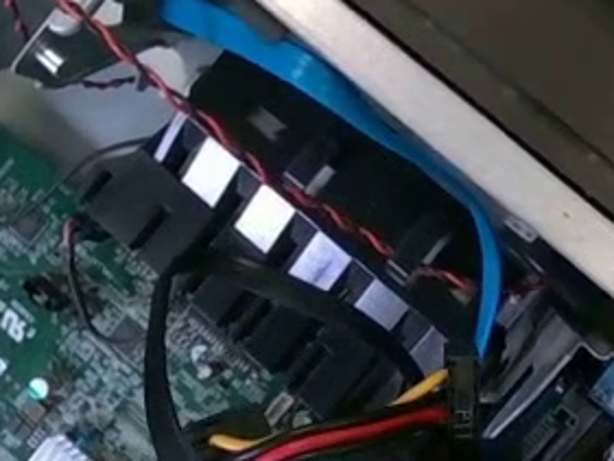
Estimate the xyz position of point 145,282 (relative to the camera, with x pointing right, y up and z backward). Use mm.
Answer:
(-61, -20, -340)

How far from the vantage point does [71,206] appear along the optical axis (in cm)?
34.6

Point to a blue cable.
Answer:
(357,125)

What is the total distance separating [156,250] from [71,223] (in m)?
0.081

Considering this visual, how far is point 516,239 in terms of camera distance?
0.193 meters

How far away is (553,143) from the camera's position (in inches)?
6.26

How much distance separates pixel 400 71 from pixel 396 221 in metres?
0.070

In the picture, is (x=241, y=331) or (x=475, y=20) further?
(x=241, y=331)

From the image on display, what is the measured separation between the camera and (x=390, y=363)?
243mm

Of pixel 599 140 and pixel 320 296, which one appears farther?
pixel 320 296

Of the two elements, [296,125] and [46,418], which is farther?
[46,418]

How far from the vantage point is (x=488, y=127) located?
0.531ft

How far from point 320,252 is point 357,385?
0.040 metres

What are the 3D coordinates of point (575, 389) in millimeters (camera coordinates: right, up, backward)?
(57, -34, -177)

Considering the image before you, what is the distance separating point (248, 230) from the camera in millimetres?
250

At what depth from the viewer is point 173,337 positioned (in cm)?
33.8

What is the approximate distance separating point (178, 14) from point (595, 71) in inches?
3.76

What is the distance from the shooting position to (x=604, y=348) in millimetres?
175
